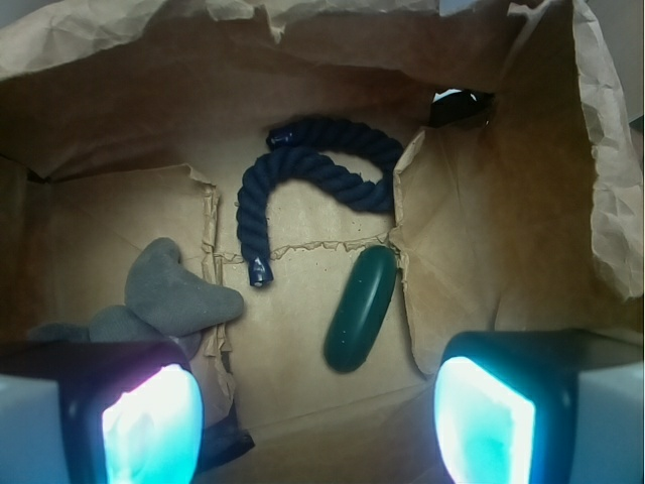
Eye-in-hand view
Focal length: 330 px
[INFO] closest between the grey plush elephant and the plastic pickle: The grey plush elephant.
[INFO] max dimension of the plastic pickle: 74 millimeters.
[INFO] direct distance the plastic pickle seen at (361, 309)–the grey plush elephant seen at (170, 291): 95 millimeters.
